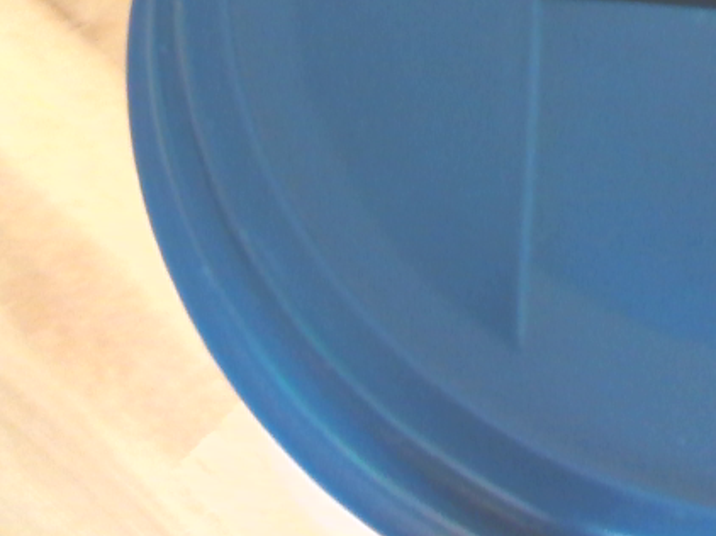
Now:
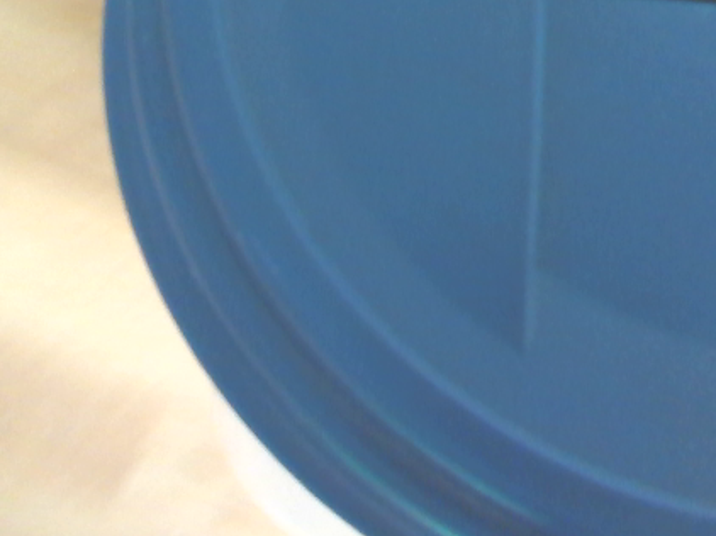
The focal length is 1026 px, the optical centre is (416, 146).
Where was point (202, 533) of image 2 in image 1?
[215, 521]
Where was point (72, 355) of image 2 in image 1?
[166, 327]
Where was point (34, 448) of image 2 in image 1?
[106, 394]
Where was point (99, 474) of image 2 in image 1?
[150, 437]
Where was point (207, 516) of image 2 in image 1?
[225, 509]
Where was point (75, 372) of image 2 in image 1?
[163, 342]
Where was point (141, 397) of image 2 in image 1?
[209, 386]
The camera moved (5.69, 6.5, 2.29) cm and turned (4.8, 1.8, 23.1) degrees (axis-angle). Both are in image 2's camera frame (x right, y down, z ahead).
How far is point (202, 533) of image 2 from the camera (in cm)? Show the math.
Same point in image 1: (215, 521)
Lens distortion: small
Corrected for the turn = (215, 521) rotated by (-4.8, -1.8, -23.1) degrees = (362, 680)
Shift in x = 362 - 202 = 160 px
Pixels from centre = 362 - 416 = -54 px
Depth = (focal length × move right - pixels from centre × move ahead) / shift = (1026 × 5.69 - (-54) × 2.29) / 160 = (5837.94 - (-123.66)) / 160 = 5961.6 / 160 = 37.3 cm
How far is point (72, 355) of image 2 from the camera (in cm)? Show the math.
Same point in image 1: (166, 327)
Lens distortion: small
Corrected for the turn = (166, 327) rotated by (-4.8, -1.8, -23.1) degrees = (238, 510)
Shift in x = 238 - 72 = 166 px
Pixels from centre = 238 - 416 = -178 px
Depth = (focal length × move right - pixels from centre × move ahead) / shift = (1026 × 5.69 - (-178) × 2.29) / 166 = (5837.94 - (-407.62)) / 166 = 6245.56 / 166 = 37.6 cm
